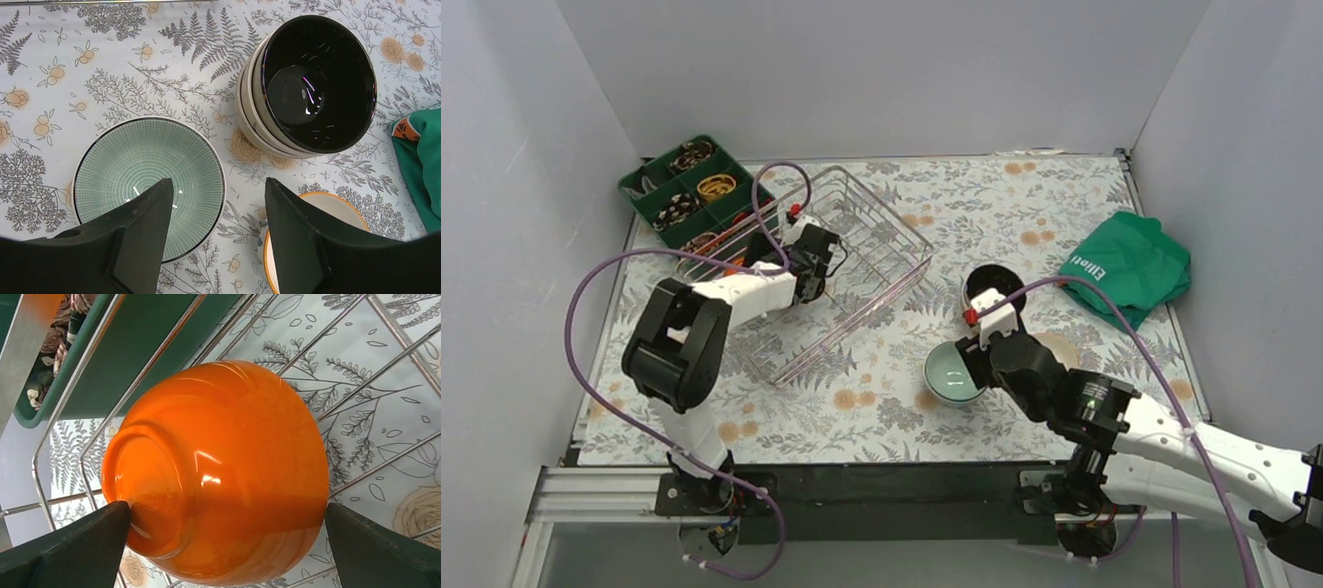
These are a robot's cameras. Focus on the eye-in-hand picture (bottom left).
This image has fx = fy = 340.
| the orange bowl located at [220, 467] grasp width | 3.3 inches |
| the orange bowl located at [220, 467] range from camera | 4.5 inches |
